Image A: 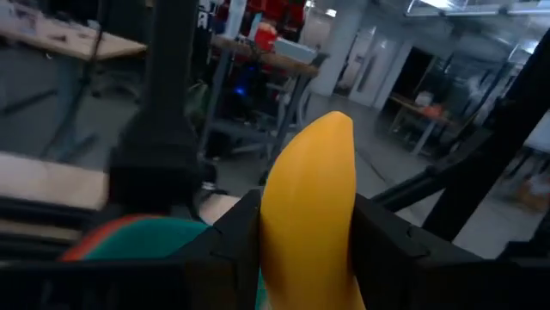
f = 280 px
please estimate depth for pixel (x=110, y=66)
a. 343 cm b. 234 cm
a.
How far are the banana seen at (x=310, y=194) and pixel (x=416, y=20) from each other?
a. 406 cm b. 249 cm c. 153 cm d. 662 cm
d.
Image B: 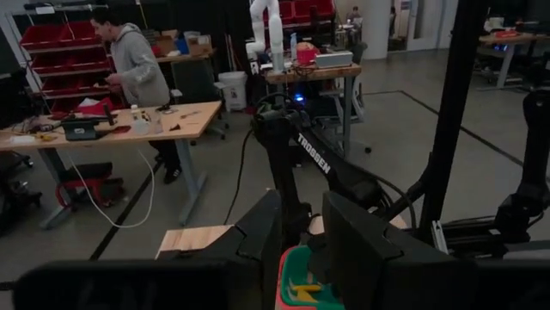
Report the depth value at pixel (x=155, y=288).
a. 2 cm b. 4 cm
b.
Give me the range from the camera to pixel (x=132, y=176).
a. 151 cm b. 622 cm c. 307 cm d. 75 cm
c.
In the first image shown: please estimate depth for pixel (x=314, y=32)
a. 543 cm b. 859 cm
a.
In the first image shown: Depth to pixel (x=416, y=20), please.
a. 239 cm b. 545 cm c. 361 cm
b.
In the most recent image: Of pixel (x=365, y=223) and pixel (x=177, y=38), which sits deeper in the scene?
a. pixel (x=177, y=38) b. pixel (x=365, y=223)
a.
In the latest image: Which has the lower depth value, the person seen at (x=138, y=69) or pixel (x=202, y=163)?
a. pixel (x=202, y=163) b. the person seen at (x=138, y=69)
b.
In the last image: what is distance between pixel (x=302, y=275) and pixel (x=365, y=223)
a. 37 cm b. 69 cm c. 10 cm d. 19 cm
b.
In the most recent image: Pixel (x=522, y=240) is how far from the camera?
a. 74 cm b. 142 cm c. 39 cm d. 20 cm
a.
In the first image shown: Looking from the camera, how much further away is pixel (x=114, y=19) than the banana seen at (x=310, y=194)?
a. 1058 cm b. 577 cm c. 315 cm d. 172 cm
c.
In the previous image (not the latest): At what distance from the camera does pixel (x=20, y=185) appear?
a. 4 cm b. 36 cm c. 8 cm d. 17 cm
b.
